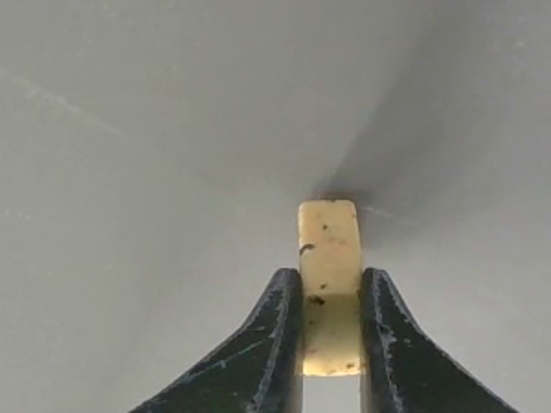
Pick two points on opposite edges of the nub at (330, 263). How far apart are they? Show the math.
Actual size ~ 3.9 cm
Opposite edges: (330, 200), (330, 375)
Size in pixels = 375 - 200 = 175 px
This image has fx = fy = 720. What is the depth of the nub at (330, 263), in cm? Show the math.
Depth = focal length * actual size / size in pixels = 720 * 3.9 / 175 = 16.0 cm
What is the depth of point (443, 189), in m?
0.17
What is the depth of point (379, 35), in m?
0.15
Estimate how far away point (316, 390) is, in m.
0.21
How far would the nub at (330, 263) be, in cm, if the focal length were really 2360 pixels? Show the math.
Depth = focal length * actual size / size in pixels = 2360 * 3.9 / 175 = 52.6 cm
